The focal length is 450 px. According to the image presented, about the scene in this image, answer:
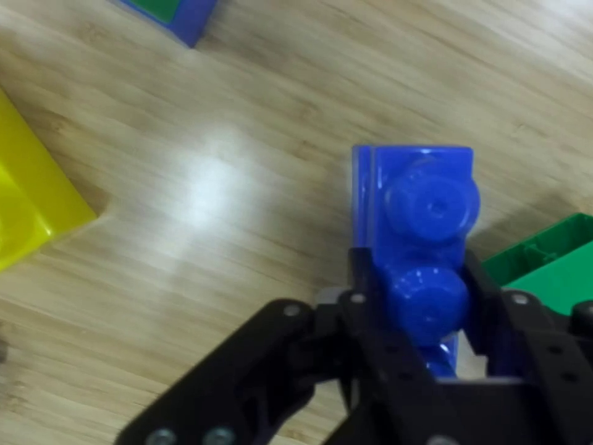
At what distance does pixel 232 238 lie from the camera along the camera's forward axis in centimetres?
20.5

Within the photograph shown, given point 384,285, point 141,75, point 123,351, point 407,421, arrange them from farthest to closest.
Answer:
1. point 123,351
2. point 141,75
3. point 384,285
4. point 407,421

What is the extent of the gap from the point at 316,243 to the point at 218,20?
4.01 inches

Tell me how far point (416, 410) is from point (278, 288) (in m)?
0.138

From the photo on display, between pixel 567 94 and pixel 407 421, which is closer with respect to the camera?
pixel 407 421

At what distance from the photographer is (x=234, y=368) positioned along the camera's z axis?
98mm

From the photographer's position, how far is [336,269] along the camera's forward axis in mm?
209

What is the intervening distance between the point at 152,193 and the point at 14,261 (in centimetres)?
5.6

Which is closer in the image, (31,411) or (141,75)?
(141,75)

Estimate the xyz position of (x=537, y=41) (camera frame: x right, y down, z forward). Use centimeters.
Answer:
(10.6, -8.0, 19.1)

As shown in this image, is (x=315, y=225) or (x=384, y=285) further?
(x=315, y=225)

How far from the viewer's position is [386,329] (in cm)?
11.0

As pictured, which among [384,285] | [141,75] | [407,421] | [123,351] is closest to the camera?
[407,421]

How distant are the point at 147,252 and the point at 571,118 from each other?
0.658ft

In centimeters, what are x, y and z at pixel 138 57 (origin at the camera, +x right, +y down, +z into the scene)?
(-6.4, -6.7, 19.0)

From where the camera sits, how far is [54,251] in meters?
0.204

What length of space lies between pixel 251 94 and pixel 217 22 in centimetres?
3.1

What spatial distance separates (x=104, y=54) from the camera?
19.0 cm

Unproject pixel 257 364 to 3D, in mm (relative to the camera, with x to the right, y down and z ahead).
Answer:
(-8, 31, 98)

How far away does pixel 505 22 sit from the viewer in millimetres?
190

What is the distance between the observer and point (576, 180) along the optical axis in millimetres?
204

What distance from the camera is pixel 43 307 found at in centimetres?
20.9

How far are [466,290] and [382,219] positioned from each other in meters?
0.034
